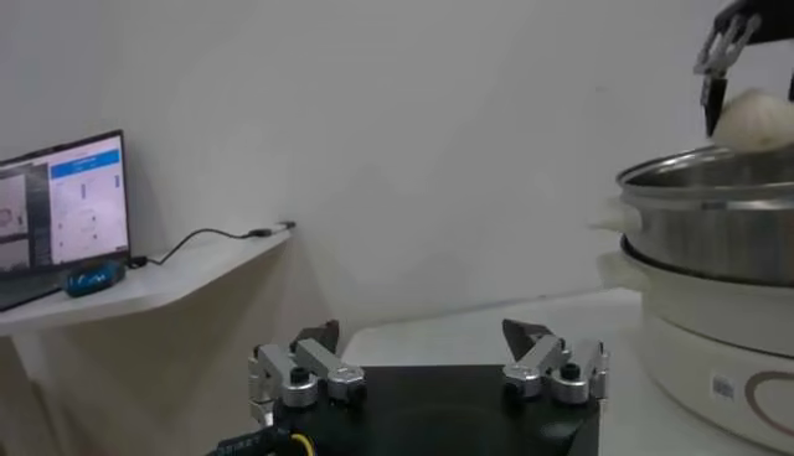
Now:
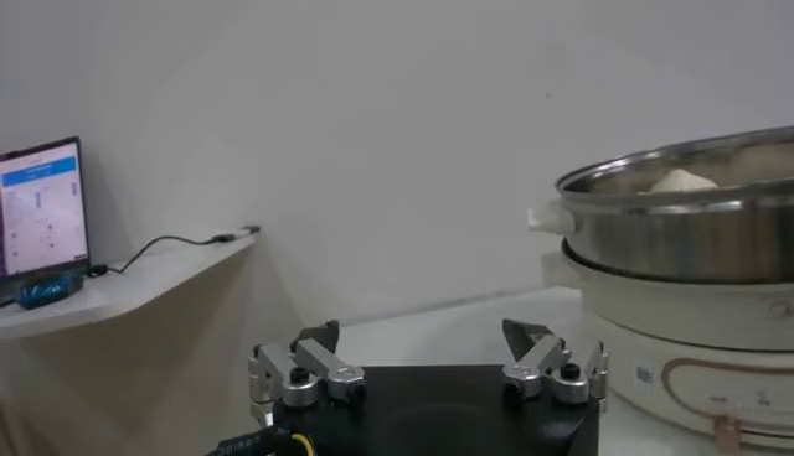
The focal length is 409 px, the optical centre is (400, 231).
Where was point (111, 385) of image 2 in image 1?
[146, 376]
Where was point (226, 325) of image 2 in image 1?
[260, 320]
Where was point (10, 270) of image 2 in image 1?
[55, 260]
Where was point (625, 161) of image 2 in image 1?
[696, 156]
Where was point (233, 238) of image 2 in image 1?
[270, 233]
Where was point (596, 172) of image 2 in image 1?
[662, 167]
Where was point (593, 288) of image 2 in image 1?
[661, 290]
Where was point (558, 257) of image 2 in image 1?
[619, 256]
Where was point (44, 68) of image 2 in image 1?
[92, 63]
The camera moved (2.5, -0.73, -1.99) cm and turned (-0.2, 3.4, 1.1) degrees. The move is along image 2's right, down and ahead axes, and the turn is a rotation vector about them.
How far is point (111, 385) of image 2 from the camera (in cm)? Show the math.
Match in image 1: (146, 376)
Lens distortion: small
With the camera's turn undone = (146, 376) rotated by (0.2, -3.4, -1.1) degrees = (114, 385)
Shift in x = 114 - 111 = 3 px, too small to triangulate
Depth by eye ≈ 86.5 cm
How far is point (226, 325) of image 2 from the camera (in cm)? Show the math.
Match in image 1: (260, 320)
Lens distortion: small
With the camera's turn undone = (260, 320) rotated by (0.2, -3.4, -1.1) degrees = (234, 323)
Shift in x = 234 - 226 = 8 px, too small to triangulate
Depth by eye ≈ 80.5 cm
